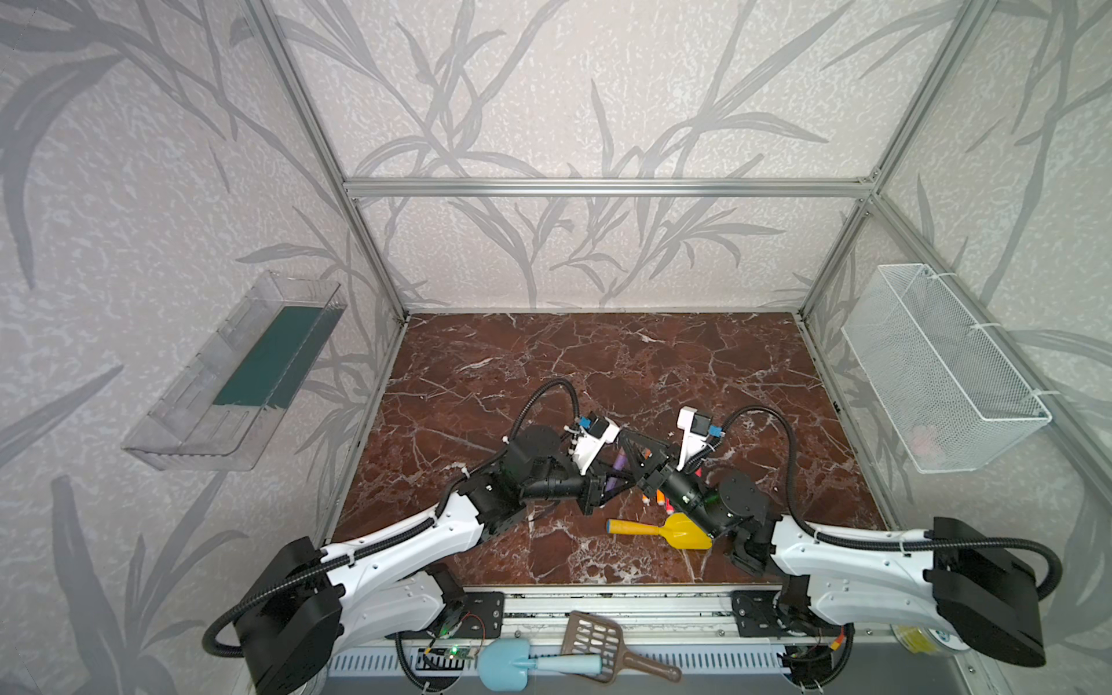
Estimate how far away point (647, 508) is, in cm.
87.8
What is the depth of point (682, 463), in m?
0.630
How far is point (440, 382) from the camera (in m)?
1.084
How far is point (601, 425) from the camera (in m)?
0.654
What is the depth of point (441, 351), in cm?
115.1
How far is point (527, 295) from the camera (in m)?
1.242
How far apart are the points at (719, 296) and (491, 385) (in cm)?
70.1
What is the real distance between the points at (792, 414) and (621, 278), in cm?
56.0
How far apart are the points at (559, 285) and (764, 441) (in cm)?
66.7
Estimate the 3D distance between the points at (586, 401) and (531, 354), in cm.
20.8
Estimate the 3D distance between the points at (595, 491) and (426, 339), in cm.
74.7
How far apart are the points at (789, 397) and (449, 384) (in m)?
0.851
